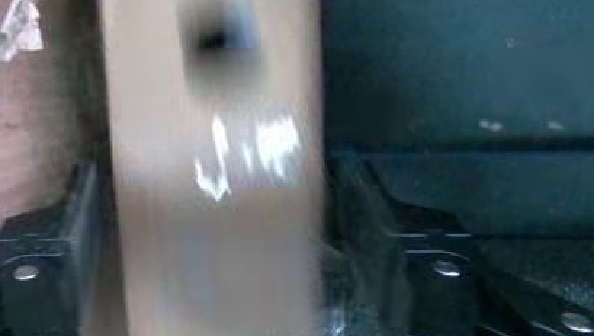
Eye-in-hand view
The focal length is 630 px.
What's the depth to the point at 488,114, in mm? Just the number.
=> 340
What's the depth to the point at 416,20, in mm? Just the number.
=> 333
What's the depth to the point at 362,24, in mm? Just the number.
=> 334
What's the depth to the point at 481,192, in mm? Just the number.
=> 326
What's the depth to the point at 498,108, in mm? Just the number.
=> 339
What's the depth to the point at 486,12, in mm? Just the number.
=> 331
